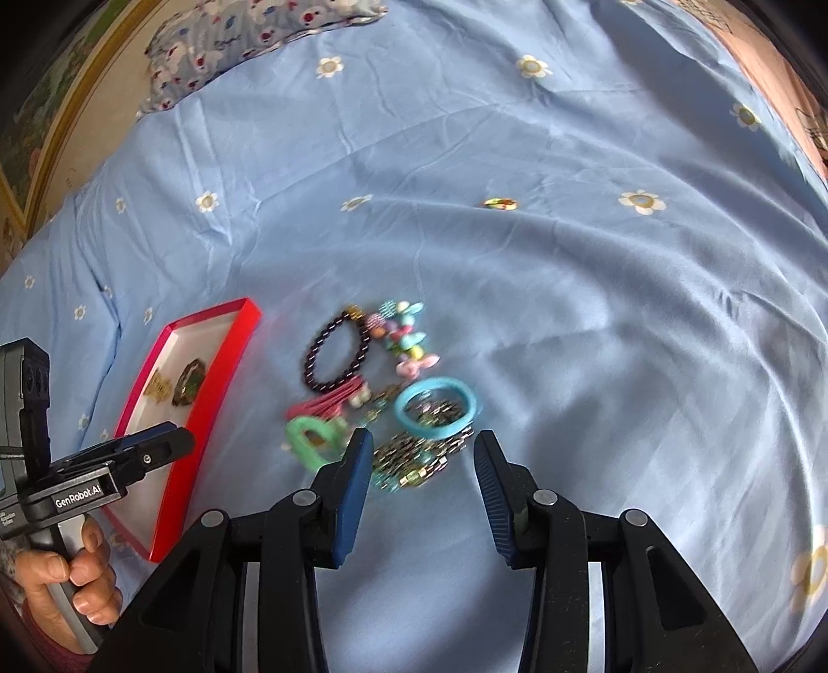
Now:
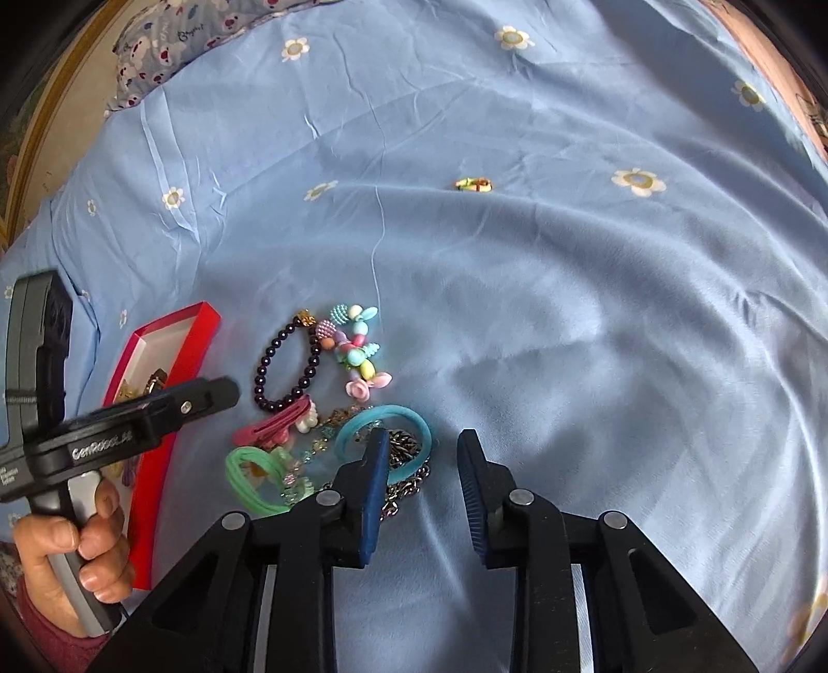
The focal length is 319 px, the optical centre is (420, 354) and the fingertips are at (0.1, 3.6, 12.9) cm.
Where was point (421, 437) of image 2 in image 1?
[466, 404]
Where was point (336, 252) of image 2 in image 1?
[380, 257]
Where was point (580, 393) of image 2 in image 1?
[593, 368]
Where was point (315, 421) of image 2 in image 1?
[368, 396]
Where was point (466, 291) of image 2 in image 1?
[498, 290]
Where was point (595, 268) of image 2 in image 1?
[603, 273]
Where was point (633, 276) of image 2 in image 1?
[633, 280]
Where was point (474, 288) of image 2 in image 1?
[506, 288]
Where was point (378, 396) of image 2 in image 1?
[426, 373]
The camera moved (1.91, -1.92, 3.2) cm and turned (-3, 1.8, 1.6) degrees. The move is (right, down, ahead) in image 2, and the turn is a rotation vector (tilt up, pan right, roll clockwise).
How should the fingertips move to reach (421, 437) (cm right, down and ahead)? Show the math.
In image 1: (466, 404)
Lens distortion: small
Corrected for the turn = (466, 404) rotated by (3, -1.8, -1.6) degrees = (457, 386)
Shift in y = 386 - 437 = -51 px
Pixels from centre = 386 - 354 = 32 px
Depth = (focal length · move down - pixels from centre · move ahead) / shift = (319 · (-1.92) - 32 · 3.2) / (-51) = (-612.48 - 102.4) / (-51) = -714.88 / (-51) = 14.0 cm
Right of the camera = (x - centre x) · depth / focal length = (421 - 420) · 14.0 / 319 = 0.0 cm
Down from the camera = (y - centre y) · depth / focal length = (437 - 354) · 14.0 / 319 = 3.6 cm
Offset = (right, down, depth) - fingertips = (0.0, 3.6, 14.0) - (0.1, 3.6, 12.9) = (-0.1, 0.0, 1.1) cm
Would the fingertips close on that exact spot? maybe
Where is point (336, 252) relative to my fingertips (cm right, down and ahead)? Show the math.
In image 1: (380, 257)
Lens distortion: too large to triangulate
Depth by eye ≈ 23.5 cm
Right of the camera ≈ -6.6 cm
Down from the camera ≈ -8.0 cm
Offset = (right, down, depth) - fingertips = (-6.6, -8.0, 23.5) - (0.1, 3.6, 12.9) = (-6.7, -11.6, 10.6) cm
Would the fingertips close on that exact spot? no
